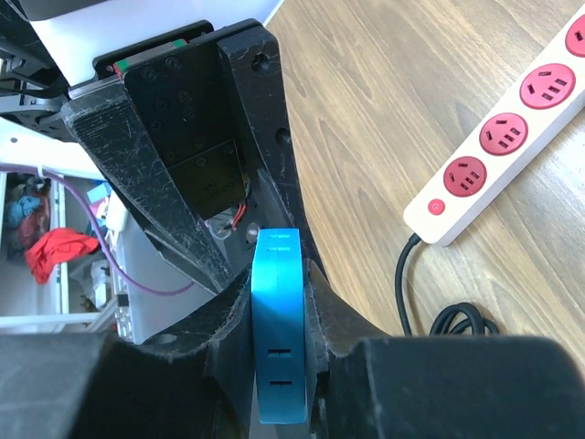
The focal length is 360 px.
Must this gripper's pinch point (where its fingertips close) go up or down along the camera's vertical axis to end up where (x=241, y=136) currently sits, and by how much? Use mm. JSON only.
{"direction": "up", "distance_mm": 59}

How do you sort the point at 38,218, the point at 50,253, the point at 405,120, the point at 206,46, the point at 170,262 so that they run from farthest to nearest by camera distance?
the point at 38,218
the point at 50,253
the point at 405,120
the point at 170,262
the point at 206,46

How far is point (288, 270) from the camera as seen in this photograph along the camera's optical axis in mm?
119

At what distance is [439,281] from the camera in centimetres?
34.5

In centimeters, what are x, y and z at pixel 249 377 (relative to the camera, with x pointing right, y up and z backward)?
(-1.3, -4.5, -10.5)

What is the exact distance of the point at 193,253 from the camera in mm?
156

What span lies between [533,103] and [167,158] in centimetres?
27.9

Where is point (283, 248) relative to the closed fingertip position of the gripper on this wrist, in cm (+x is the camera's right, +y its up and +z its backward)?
(0.2, 1.0, 1.8)

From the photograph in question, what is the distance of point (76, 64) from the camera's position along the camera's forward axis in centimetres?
13.3

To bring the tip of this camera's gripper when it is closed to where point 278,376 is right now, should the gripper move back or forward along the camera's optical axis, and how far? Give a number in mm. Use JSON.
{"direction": "back", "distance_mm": 34}

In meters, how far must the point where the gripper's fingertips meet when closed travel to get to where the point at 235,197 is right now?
0.07

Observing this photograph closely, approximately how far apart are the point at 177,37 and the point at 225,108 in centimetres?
3.3

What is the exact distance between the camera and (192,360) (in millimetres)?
50

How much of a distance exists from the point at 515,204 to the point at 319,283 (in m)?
0.27

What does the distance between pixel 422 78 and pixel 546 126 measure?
0.15m

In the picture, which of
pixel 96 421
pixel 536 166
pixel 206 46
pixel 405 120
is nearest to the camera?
pixel 96 421

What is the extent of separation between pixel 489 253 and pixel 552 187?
0.239 ft

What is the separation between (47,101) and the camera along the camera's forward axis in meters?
0.24

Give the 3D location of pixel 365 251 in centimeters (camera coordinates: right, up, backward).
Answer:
(8.0, -3.2, -40.9)

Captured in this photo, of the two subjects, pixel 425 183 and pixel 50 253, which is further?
pixel 50 253

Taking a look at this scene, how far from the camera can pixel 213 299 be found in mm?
102

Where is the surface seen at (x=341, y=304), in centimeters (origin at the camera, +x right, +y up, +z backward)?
(1.3, -2.2, -9.8)

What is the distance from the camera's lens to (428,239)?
1.078 ft

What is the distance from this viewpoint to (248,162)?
17.9 cm

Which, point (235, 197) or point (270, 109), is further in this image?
point (235, 197)

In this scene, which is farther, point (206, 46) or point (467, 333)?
point (467, 333)

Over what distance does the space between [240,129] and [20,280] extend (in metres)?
2.16
